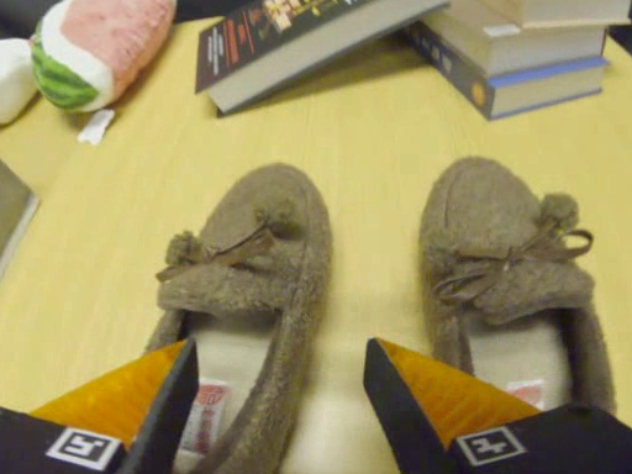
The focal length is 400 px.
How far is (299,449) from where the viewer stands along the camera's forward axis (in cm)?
17.5

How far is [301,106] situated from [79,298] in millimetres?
281

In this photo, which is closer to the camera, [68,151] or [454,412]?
[454,412]

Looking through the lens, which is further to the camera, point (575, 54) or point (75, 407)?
point (575, 54)

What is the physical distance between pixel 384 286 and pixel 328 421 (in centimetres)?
9.5

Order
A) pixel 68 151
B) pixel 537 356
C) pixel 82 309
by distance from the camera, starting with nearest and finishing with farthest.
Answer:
1. pixel 537 356
2. pixel 82 309
3. pixel 68 151

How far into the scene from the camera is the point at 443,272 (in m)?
0.18

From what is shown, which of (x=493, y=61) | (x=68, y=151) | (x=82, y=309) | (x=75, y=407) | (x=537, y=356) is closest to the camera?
(x=75, y=407)

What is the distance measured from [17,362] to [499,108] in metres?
0.46

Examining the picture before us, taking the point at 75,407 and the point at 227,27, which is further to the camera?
the point at 227,27

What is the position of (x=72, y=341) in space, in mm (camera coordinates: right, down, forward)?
(-158, 88, 221)

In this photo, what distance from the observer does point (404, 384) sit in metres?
0.12

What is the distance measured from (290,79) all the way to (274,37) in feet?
0.17

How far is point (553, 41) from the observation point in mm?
274

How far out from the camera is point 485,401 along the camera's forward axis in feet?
0.33

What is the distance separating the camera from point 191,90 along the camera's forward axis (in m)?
0.42

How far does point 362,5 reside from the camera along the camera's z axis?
29.2cm

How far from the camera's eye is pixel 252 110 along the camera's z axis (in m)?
0.37

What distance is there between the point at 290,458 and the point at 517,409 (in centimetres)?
12.7

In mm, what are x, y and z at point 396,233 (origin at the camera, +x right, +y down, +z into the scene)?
(53, -1, 257)

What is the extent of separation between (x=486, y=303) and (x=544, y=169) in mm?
177

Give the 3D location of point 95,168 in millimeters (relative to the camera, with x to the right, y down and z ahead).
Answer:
(-217, -70, 344)

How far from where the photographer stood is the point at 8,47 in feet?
1.20
